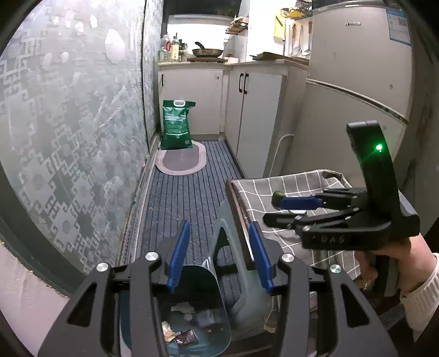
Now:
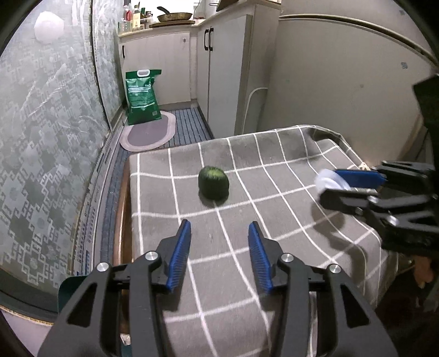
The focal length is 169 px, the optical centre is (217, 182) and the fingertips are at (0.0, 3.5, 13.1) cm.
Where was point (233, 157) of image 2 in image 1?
[285, 187]
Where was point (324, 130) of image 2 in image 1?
[331, 172]
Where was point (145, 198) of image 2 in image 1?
[250, 204]
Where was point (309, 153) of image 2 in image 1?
[322, 186]
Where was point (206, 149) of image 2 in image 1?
[271, 181]
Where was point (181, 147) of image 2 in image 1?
[258, 181]
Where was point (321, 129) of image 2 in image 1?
[330, 171]
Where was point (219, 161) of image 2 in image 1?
[278, 189]
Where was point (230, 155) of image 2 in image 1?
[283, 186]
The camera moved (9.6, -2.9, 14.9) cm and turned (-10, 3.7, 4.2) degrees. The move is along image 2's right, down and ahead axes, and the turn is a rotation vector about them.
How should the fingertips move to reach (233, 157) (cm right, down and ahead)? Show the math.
Match in image 1: (285, 187)
Lens distortion: too large to triangulate
Depth by eye ≈ 17.6 cm
Right of the camera = (x − centre x) × depth / focal length = (233 − 217) × 17.6 / 169 = 1.7 cm
Down from the camera = (y − centre y) × depth / focal length = (157 − 182) × 17.6 / 169 = -2.6 cm
Offset = (right, down, depth) − fingertips = (1.7, -2.6, 17.6) − (0.0, 3.5, 13.1) = (1.7, -6.1, 4.5) cm
Between the fingers? no
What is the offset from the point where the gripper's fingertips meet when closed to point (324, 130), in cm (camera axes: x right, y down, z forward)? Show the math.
Match in image 1: (331, 172)
Lens distortion: too large to triangulate
Depth by eye ≈ 20.3 cm
Right of the camera ≈ 15.7 cm
Down from the camera ≈ -7.5 cm
Offset = (right, down, depth) − fingertips = (15.7, -7.5, 20.3) − (0.0, 3.5, 13.1) = (15.7, -11.0, 7.2) cm
Between the fingers? no
